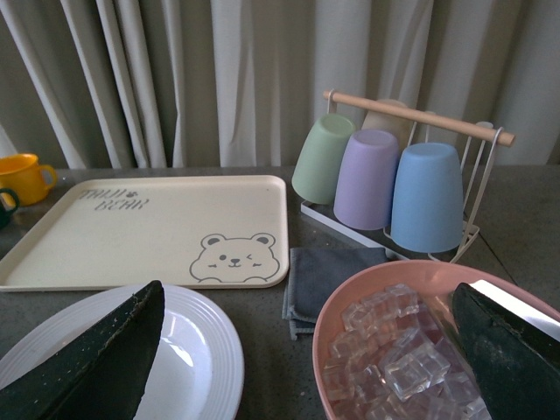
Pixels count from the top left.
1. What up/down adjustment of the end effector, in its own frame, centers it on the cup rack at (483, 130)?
Down: 3.8 cm.
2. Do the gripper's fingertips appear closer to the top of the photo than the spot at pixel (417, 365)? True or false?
True.
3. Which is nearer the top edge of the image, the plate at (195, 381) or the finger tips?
The finger tips.
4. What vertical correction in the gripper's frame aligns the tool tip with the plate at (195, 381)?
Down: 21.6 cm.
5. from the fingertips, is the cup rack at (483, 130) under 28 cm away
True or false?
False.
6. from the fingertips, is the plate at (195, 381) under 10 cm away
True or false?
False.
